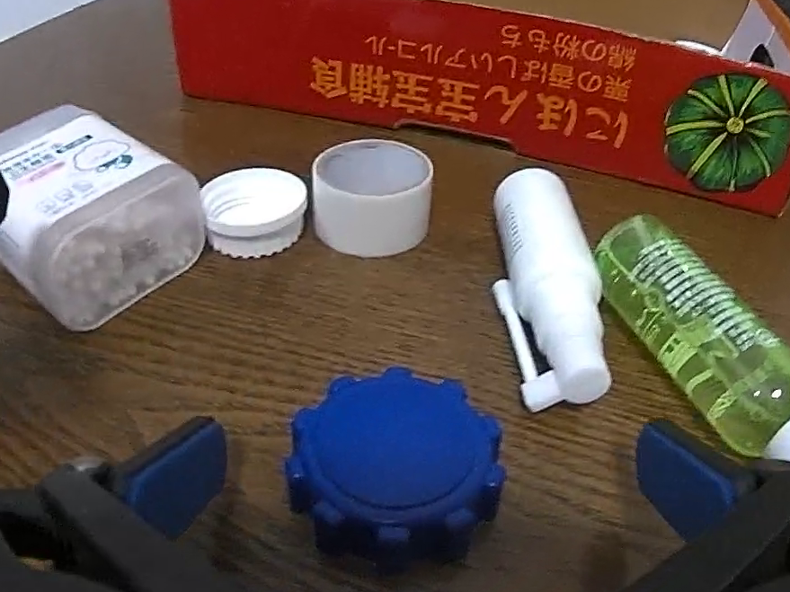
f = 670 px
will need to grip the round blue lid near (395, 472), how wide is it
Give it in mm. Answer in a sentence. The width of the round blue lid near (395, 472) is 49 mm.
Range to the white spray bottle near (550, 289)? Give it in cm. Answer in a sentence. The distance from the camera to the white spray bottle near (550, 289) is 20.0 cm.
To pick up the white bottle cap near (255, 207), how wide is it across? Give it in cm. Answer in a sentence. The real-world width of the white bottle cap near (255, 207) is close to 3.7 cm.
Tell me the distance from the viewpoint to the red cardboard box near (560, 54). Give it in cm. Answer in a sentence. The range from the camera to the red cardboard box near (560, 54) is 27.7 cm.
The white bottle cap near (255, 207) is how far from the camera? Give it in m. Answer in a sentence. The white bottle cap near (255, 207) is at a depth of 0.235 m.
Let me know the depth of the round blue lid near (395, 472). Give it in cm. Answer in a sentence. Along the camera's viewing axis, the round blue lid near (395, 472) is 14.5 cm out.
